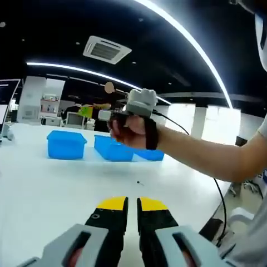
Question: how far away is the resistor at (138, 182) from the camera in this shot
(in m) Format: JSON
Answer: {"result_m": 0.25}

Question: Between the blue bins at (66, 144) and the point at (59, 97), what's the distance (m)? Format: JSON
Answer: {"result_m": 3.98}

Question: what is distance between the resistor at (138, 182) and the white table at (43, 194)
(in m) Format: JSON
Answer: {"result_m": 0.20}

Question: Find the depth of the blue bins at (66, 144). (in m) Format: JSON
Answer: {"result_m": 0.28}

